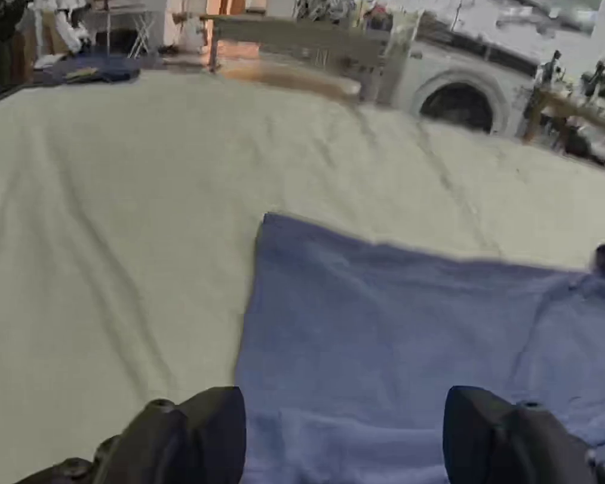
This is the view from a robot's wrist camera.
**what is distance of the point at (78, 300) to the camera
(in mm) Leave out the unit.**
212

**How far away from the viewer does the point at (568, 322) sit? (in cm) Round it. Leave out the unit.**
26

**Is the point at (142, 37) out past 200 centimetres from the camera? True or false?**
true

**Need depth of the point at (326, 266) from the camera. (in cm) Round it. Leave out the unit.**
28

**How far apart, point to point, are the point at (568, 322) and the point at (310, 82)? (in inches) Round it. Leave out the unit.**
63

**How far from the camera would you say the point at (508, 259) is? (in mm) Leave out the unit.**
337

